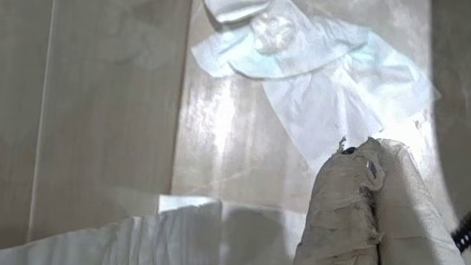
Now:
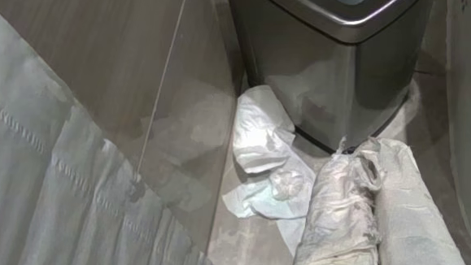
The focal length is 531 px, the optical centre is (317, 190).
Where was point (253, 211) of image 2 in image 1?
[232, 70]
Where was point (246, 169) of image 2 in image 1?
[219, 16]
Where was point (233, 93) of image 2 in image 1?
out of view
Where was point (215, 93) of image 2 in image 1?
out of view
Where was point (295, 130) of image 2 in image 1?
out of view
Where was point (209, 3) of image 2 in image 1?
out of view
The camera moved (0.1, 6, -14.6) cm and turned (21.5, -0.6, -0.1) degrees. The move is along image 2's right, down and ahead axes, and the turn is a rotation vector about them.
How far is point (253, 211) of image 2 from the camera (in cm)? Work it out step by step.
In image 1: (232, 70)
Lens distortion: small
Without the rotation = (232, 70) rotated by (-21.5, 0.6, 0.1) degrees = (239, 272)
Disparity in y = 272 − 211 = 61 px
Pixels from centre = 272 − 190 = 82 px
Depth = (focal length × move down − pixels from centre × move ahead) ÷ disparity = (531 × 6 − 82 × (-14.6)) ÷ 61 = (3186 − (-1197.2)) ÷ 61 = 4383.2 ÷ 61 = 71.9 cm
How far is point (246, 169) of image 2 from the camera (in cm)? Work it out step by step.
In image 1: (219, 16)
Lens distortion: small
Without the rotation = (219, 16) rotated by (-21.5, 0.6, 0.1) degrees = (229, 221)
Disparity in y = 221 − 169 = 52 px
Pixels from centre = 221 − 190 = 31 px
Depth = (focal length × move down − pixels from centre × move ahead) ÷ disparity = (531 × 6 − 31 × (-14.6)) ÷ 52 = (3186 − (-452.6)) ÷ 52 = 3638.6 ÷ 52 = 70.0 cm
